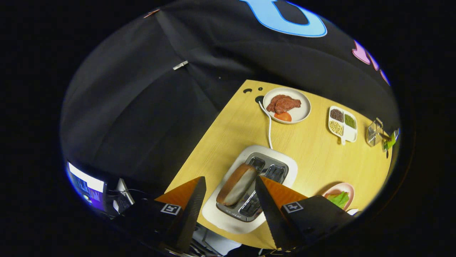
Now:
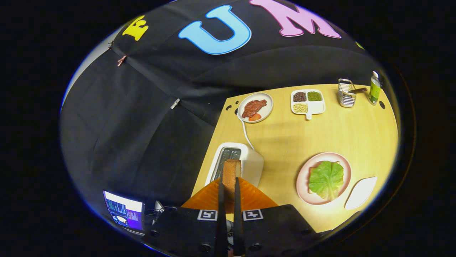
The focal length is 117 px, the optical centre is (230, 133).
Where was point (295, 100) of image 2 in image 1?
[332, 116]
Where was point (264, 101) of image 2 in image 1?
[299, 102]
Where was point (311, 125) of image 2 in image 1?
[340, 150]
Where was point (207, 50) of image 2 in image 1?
[264, 21]
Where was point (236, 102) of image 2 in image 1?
[259, 88]
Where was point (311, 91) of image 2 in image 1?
[347, 115]
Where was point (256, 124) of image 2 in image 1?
[284, 125]
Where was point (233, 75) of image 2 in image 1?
[274, 57]
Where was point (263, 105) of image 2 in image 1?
[296, 105]
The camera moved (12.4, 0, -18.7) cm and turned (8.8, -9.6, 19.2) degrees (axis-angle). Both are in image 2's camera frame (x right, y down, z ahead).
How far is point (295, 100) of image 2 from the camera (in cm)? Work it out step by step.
In image 1: (332, 116)
Lens distortion: too large to triangulate
Estimated depth ≈ 48.0 cm
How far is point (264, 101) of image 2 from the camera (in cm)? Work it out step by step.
In image 1: (299, 102)
Lens distortion: too large to triangulate
Estimated depth ≈ 58.8 cm
